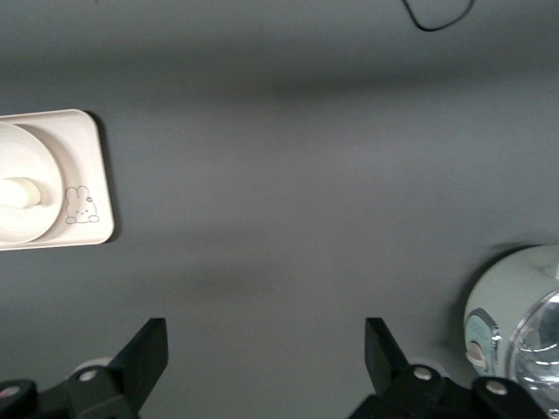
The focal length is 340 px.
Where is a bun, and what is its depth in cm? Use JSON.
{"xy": [18, 195], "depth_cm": 56.2}
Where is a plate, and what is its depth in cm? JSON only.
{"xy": [34, 222], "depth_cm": 58.2}
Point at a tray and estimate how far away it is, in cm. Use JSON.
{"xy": [87, 170], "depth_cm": 55.9}
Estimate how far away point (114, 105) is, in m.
0.539
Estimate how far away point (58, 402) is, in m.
0.101
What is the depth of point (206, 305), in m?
0.592
